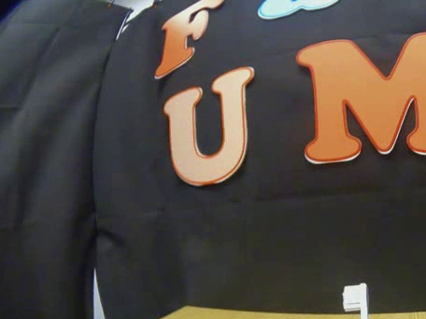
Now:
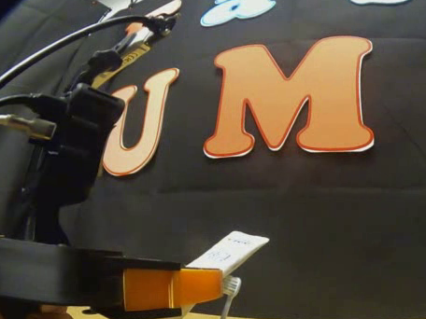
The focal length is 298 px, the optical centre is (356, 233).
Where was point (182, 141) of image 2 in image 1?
[272, 146]
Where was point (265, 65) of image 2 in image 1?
[358, 63]
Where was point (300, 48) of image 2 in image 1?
[391, 44]
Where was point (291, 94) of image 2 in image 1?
[393, 95]
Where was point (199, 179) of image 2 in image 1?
[298, 185]
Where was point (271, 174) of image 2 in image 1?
[378, 178]
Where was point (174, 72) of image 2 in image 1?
[247, 71]
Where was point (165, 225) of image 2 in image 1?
[269, 231]
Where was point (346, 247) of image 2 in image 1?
out of view
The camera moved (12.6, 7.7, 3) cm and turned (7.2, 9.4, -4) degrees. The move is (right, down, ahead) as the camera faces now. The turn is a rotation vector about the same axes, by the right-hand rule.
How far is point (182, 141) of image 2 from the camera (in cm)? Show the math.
Match in image 1: (272, 146)
Lens distortion: too large to triangulate
Depth by eye ≈ 53.6 cm
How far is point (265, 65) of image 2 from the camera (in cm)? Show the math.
Match in image 1: (358, 63)
Lens distortion: too large to triangulate
Depth by eye ≈ 50.5 cm
